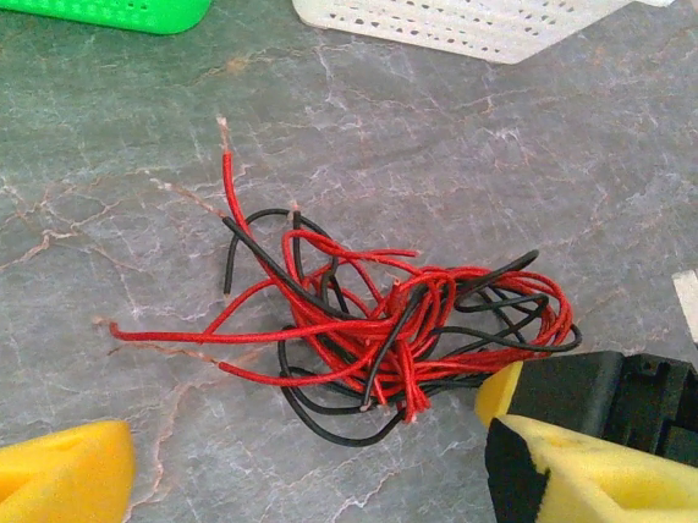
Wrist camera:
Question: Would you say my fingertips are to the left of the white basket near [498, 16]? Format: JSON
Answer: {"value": true}

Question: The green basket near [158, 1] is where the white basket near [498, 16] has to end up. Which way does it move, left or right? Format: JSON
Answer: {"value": "left"}

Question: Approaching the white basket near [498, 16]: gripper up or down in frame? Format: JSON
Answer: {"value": "up"}

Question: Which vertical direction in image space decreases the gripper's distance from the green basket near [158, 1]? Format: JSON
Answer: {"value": "up"}

